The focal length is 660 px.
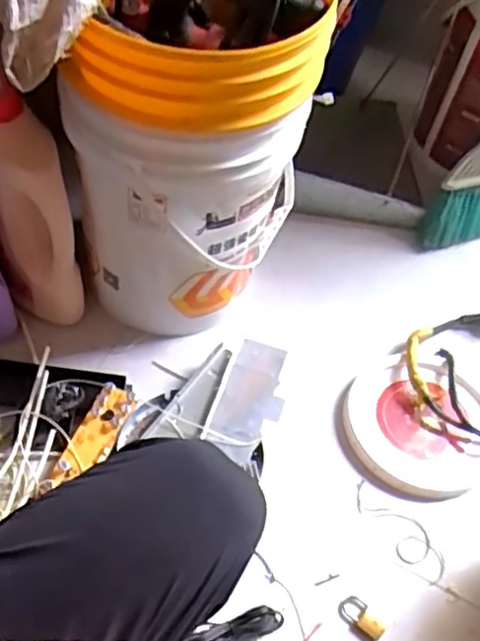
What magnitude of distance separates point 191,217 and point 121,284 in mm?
188

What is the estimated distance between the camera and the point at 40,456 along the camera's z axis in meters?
0.862

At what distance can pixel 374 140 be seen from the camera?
160.8 cm

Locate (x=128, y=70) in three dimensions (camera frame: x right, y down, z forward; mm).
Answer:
(-111, -236, 673)

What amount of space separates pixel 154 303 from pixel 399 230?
0.508 meters

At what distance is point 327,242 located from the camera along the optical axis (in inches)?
46.33

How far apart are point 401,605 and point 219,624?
0.784 feet

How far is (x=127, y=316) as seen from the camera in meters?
1.013

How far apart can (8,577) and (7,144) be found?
1.917 feet

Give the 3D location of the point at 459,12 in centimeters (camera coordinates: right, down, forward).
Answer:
(33.7, -47.3, 118.1)

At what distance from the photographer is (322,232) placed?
1181 mm

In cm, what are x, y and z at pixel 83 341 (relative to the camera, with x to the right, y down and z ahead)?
(-24.7, 3.5, 102.0)

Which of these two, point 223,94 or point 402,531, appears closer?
point 223,94

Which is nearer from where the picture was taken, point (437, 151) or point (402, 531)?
point (402, 531)

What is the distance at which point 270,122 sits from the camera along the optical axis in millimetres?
769

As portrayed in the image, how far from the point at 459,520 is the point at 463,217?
552mm

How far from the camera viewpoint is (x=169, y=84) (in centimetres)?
68.7

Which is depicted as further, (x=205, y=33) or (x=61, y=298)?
(x=61, y=298)

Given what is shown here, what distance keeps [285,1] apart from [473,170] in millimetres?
559

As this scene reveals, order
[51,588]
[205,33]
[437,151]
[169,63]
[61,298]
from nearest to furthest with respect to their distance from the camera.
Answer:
[51,588] → [169,63] → [205,33] → [61,298] → [437,151]

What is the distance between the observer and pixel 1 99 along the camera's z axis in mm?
809

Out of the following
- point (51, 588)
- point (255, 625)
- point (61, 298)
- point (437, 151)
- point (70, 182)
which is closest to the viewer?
point (51, 588)

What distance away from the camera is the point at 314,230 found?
1.177m
